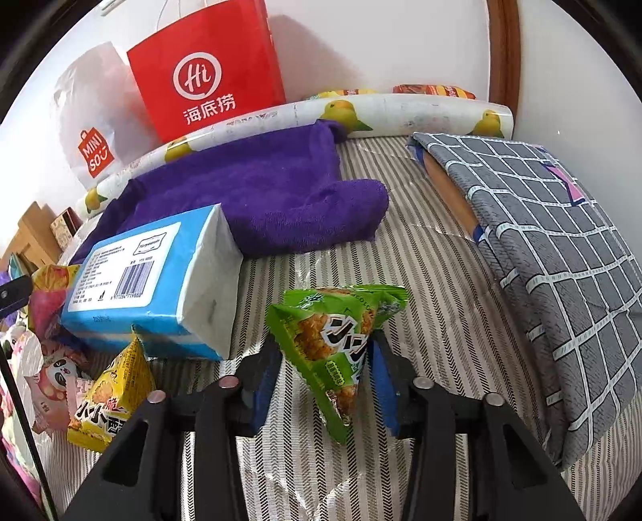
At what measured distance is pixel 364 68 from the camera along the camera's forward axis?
1.167 ft

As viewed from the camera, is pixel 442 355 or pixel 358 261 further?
pixel 358 261

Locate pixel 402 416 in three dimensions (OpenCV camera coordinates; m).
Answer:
(0.023, 0.044, 0.064)

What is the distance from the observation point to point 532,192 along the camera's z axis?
0.170 m

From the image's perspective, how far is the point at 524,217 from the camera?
0.139 metres

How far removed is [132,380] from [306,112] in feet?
1.125

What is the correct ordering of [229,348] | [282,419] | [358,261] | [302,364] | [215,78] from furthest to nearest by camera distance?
[215,78], [358,261], [229,348], [282,419], [302,364]

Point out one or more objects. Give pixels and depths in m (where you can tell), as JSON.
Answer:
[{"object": "tissue pack", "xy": [159, 280], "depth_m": 0.110}, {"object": "grey checked cushion", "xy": [542, 260]}, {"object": "green pyramid snack bag", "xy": [333, 340], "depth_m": 0.093}, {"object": "yellow snack bag", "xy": [112, 401]}, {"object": "striped bed cover", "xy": [434, 280], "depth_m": 0.160}]

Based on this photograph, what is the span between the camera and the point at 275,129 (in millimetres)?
295

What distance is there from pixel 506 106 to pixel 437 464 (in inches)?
25.24

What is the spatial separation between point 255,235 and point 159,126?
358 mm

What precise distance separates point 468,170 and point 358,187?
104mm

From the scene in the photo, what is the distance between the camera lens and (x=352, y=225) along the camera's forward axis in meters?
0.170

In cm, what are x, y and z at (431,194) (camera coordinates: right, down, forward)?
(10.5, -7.8, 22.3)

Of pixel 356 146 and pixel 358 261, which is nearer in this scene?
pixel 358 261

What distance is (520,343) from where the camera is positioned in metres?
0.118

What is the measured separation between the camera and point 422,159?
9.72 inches

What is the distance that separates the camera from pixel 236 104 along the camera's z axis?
11.86 inches
